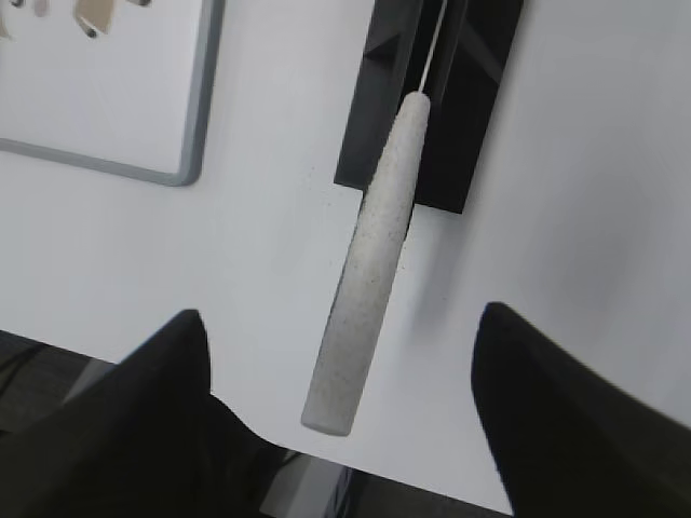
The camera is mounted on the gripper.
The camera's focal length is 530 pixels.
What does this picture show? A long, pale, rough-textured rod with a thin stem rests partly on a black holder on a white surface, with two blurry dark gripper fingers in the foreground.
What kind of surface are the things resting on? They are on a plain white tabletop.
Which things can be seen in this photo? A pale rod on a thin stem, a black block-like holder, part of a white panel with a grey rim, a white tabletop and two dark gripper fingers.
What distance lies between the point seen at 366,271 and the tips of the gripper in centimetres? 5.9
